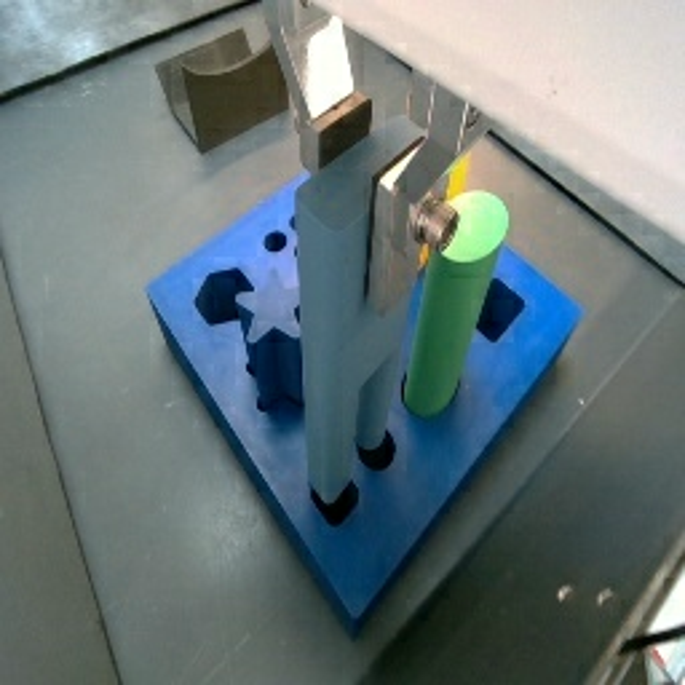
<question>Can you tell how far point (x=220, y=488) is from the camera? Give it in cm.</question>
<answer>Somewhere near 29.3 cm.</answer>
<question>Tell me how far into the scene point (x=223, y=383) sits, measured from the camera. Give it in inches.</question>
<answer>About 10.7 in.</answer>
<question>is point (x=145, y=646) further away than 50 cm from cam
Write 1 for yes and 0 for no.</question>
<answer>0</answer>
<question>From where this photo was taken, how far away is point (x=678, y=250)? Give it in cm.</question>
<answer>Looks like 38.0 cm.</answer>
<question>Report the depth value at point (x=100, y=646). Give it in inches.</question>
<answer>It's about 9.5 in away.</answer>
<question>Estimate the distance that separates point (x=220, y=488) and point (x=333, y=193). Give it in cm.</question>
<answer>Estimated: 21.5 cm.</answer>
